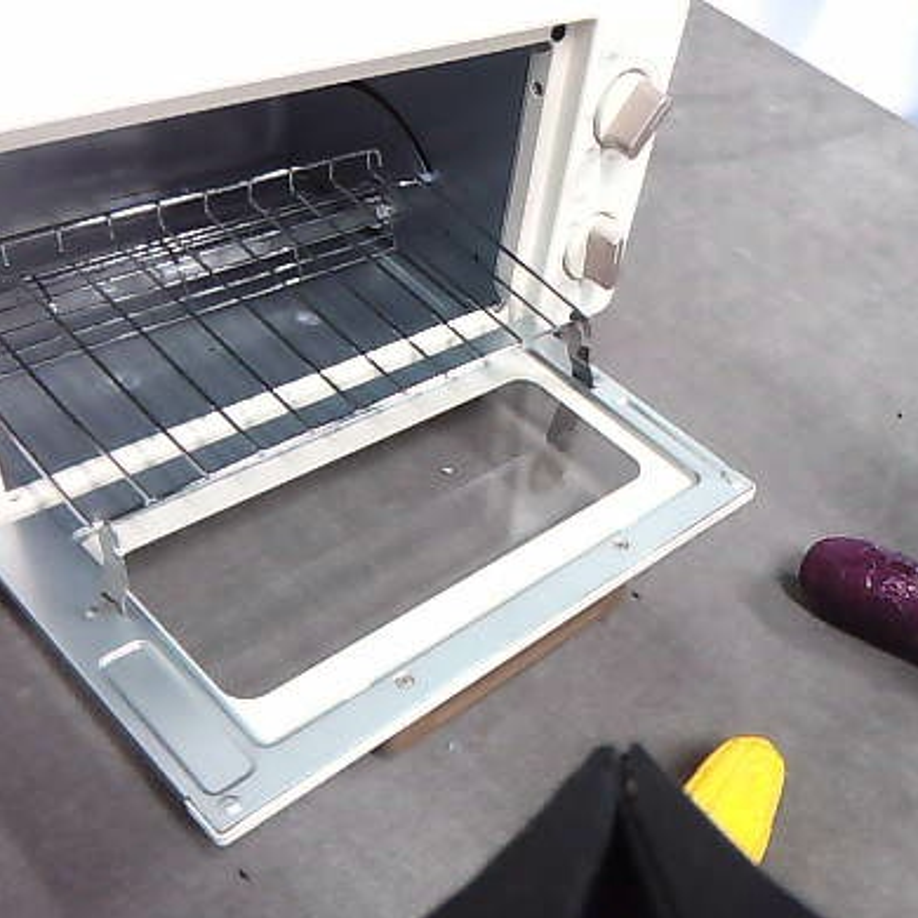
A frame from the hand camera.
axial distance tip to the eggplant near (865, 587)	36.8 cm
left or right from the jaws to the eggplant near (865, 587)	right
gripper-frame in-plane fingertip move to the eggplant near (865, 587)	11.7 cm to the right, 11.7 cm down
